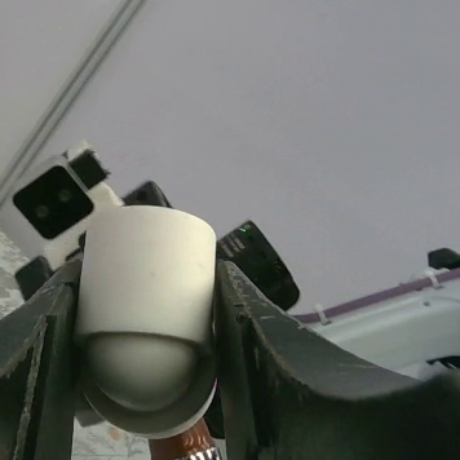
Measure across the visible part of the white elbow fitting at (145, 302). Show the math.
Physical size ≈ 5.6 cm
Endpoints: (145, 207), (145, 436)
Size in the image = 436 - 207 = 229 px
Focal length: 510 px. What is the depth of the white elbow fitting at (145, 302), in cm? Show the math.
Distance from the camera = focal length × physical size / size in the image = 510 × 5.6 / 229 = 12.5 cm
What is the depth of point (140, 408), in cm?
12.0
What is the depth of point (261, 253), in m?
0.356
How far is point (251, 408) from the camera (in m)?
0.082
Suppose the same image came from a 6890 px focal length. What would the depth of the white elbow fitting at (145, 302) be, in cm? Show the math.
Distance from the camera = focal length × physical size / size in the image = 6890 × 5.6 / 229 = 168.5 cm
